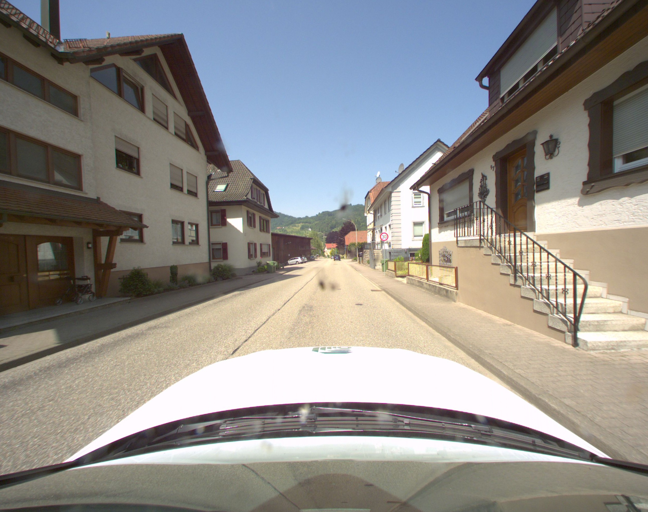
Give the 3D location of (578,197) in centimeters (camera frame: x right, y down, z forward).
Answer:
(462, -104, 448)

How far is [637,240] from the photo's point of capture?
356cm

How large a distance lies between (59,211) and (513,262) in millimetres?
10718

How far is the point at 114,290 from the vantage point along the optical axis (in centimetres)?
913

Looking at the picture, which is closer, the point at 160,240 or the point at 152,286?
the point at 152,286

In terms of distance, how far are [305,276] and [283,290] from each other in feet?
23.2

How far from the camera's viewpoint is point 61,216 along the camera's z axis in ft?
19.5

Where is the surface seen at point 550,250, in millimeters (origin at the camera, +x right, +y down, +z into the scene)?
(4598, -87, 5030)

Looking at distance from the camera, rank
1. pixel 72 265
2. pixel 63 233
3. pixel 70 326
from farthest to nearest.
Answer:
pixel 72 265 > pixel 63 233 > pixel 70 326

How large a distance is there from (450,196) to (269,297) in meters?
8.20

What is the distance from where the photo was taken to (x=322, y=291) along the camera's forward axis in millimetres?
10296

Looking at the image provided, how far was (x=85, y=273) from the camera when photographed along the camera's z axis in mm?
7822

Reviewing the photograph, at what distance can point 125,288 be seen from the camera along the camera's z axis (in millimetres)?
8830

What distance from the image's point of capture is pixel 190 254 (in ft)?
45.3

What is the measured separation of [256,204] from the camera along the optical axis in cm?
2264

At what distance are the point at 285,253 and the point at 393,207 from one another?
133 ft

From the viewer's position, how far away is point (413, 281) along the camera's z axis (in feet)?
35.0

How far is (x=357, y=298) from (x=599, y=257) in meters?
5.98

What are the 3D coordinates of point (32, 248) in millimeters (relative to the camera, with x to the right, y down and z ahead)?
(-8222, -167, 6722)

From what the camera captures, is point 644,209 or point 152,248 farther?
point 152,248

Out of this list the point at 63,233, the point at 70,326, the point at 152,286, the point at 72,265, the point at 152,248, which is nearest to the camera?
the point at 70,326

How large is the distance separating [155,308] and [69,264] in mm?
3241

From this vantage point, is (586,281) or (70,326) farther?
(70,326)
